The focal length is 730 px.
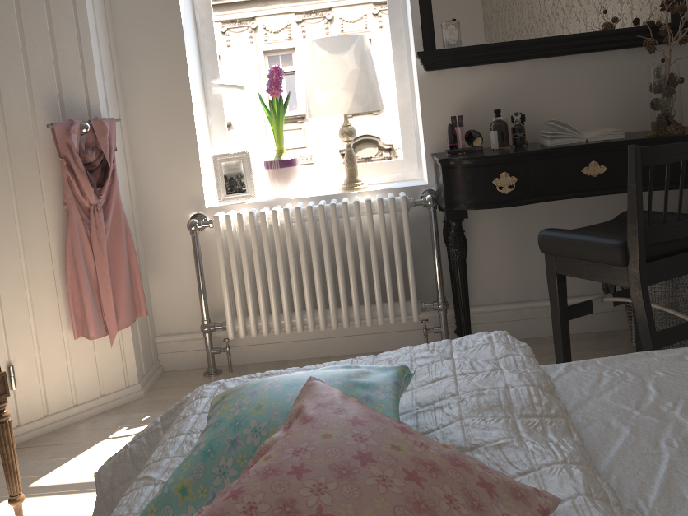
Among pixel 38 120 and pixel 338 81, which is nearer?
pixel 38 120

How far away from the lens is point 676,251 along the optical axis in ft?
7.10

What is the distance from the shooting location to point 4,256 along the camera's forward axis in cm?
255

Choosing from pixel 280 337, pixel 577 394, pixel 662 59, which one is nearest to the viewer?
pixel 577 394

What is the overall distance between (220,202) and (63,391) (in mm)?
959

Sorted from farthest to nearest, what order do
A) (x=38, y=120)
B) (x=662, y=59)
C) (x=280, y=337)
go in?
(x=280, y=337) > (x=662, y=59) > (x=38, y=120)

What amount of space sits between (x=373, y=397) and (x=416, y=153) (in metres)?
2.28

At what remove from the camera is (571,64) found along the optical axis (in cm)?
292

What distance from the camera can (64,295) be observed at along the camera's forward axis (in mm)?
2709

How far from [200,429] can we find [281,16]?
2295 mm

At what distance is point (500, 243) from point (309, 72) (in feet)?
3.52

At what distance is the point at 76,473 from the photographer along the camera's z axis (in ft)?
7.74

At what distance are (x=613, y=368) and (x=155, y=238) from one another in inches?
84.8

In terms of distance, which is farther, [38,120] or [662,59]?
[662,59]

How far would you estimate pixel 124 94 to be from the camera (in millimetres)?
2998

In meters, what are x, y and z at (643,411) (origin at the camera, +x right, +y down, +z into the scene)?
(0.50, 0.26, 1.26)

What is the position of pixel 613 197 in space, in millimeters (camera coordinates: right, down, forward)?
(1119, -254, 3024)

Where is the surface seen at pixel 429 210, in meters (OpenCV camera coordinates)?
(0.35, -0.20, 2.96)

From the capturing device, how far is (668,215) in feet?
7.76

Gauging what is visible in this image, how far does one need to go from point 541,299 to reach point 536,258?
0.18 meters

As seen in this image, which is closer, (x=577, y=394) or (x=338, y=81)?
(x=577, y=394)

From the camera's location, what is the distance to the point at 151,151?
9.99ft

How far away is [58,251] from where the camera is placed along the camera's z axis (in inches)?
105
